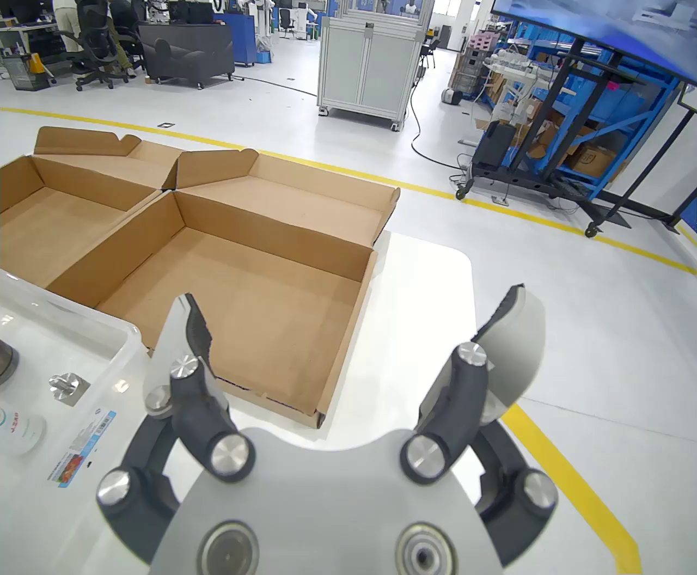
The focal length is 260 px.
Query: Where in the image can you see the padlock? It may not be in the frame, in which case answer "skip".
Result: skip
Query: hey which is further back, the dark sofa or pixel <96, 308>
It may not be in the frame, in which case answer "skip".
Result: dark sofa
